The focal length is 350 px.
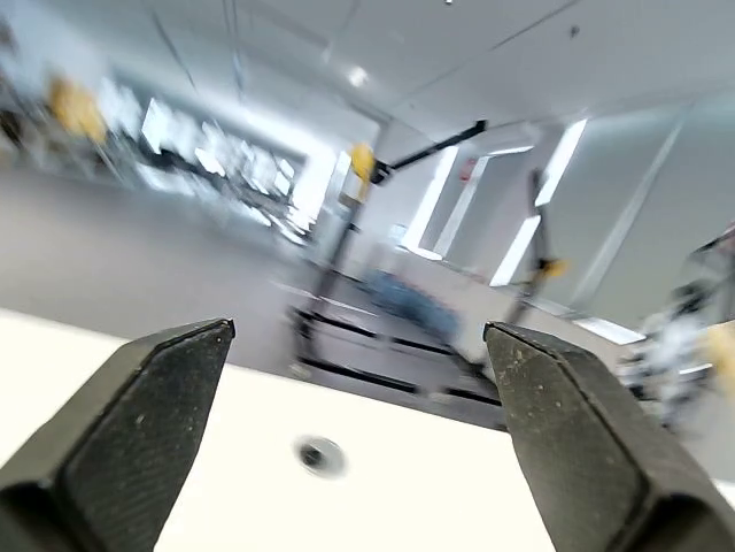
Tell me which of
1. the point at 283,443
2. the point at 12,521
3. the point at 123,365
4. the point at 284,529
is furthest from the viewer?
the point at 283,443

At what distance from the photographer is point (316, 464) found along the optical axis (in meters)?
0.334

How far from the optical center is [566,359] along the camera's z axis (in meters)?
0.067

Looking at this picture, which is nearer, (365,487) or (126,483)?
(126,483)

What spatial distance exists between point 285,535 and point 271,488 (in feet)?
0.139

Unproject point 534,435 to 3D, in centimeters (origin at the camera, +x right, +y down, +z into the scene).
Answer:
(3.5, 2.8, 7.4)

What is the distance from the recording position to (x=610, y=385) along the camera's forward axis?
0.202 ft

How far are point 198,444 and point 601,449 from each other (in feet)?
0.268

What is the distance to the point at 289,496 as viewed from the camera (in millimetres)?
287

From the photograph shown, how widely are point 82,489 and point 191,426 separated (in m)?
0.030

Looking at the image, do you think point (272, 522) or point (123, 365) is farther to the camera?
point (272, 522)

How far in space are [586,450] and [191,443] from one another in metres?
0.079

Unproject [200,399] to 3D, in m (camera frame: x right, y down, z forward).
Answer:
(-0.039, 0.023, 0.082)

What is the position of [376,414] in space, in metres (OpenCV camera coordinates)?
(0.011, 0.152, 0.465)

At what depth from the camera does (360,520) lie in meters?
0.293

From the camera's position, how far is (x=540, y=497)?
0.233 feet

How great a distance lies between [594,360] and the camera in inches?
2.66

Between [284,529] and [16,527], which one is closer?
[16,527]

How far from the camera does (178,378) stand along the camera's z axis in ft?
0.237

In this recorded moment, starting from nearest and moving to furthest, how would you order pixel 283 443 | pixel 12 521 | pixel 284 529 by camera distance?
pixel 12 521
pixel 284 529
pixel 283 443

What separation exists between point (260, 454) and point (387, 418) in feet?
0.653

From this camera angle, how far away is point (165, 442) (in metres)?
0.069
